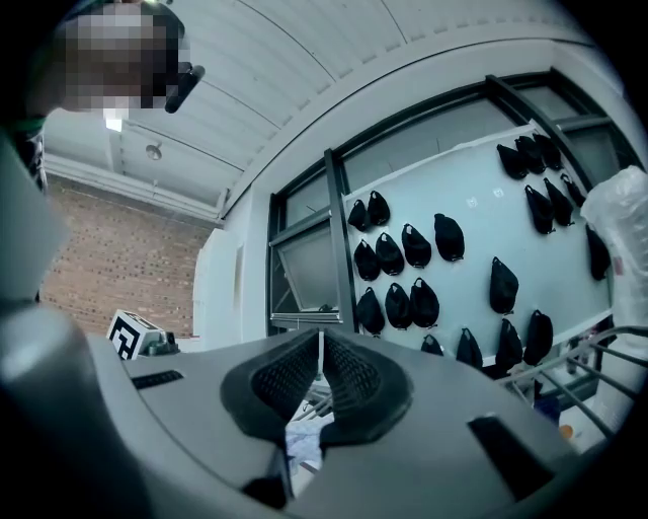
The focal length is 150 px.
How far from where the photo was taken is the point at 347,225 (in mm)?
1104

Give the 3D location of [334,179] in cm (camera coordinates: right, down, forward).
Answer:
(10.7, -61.2, 118.8)

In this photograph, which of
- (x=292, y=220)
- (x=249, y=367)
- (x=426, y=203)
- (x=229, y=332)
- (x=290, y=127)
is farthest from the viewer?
(x=292, y=220)

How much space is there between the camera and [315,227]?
132.3cm

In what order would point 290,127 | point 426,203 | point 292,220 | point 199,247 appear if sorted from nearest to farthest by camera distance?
point 426,203 → point 290,127 → point 292,220 → point 199,247

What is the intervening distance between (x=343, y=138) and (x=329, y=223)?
84.7 centimetres

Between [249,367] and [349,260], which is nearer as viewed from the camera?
[249,367]

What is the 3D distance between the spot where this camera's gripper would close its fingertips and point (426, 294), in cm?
80.8

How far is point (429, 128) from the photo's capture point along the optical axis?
0.886 m

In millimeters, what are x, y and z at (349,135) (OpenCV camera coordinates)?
(262, -1102, 1200)

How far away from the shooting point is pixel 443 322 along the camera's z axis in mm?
634

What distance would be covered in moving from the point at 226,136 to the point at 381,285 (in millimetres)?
2098

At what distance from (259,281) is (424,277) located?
56.08 inches

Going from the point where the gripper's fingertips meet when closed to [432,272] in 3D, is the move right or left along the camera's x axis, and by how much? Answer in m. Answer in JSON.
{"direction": "right", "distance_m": 0.616}

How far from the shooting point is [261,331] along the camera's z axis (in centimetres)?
134.9

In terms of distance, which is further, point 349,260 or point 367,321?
point 349,260

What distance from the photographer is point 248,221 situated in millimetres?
1549

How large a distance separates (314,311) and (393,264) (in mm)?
880

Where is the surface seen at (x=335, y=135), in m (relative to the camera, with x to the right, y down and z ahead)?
(0.129, -1.091, 1.198)

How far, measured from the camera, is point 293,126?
1248 millimetres

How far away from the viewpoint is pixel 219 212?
6.422ft

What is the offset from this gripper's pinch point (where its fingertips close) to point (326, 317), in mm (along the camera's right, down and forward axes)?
(41, 392, 915)

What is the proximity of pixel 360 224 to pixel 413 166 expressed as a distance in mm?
564

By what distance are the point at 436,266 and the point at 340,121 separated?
134.0 cm

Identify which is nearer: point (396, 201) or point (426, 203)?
point (426, 203)

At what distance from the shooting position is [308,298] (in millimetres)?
1550

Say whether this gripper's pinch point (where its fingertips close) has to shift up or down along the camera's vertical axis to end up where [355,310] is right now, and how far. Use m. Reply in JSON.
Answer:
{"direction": "down", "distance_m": 0.294}
